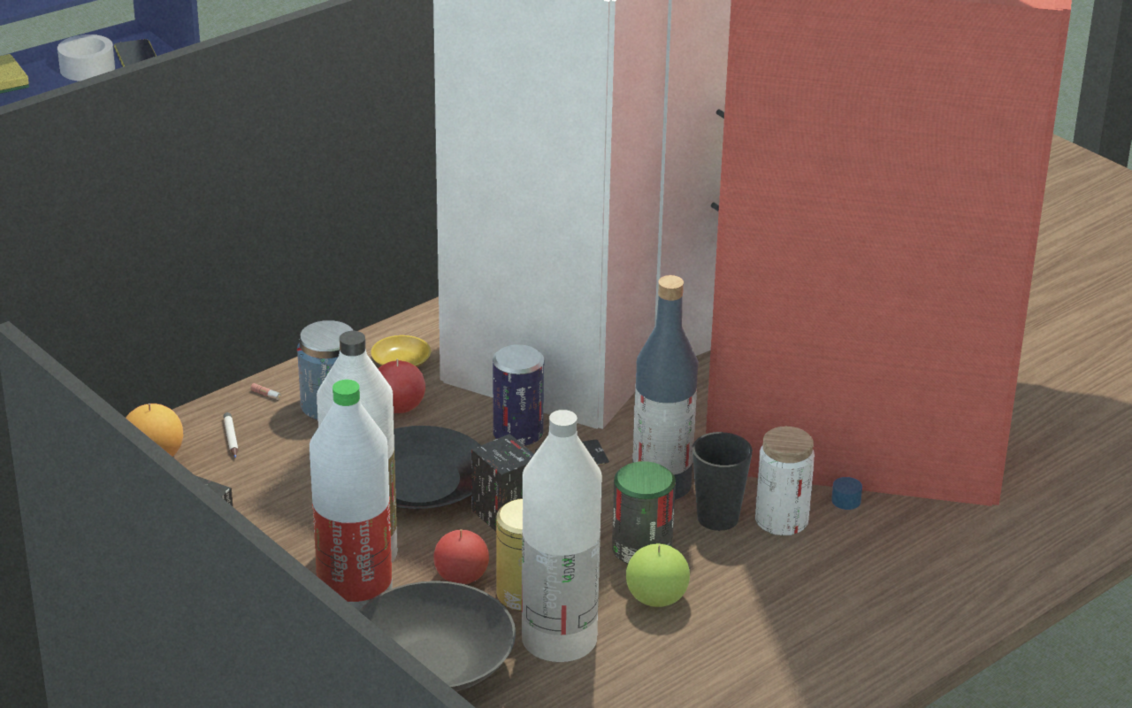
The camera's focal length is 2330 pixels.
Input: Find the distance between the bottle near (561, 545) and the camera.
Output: ~2.58 metres
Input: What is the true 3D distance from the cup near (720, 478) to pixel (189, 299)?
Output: ~0.93 metres
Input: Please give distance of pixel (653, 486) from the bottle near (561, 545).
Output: ~0.23 metres
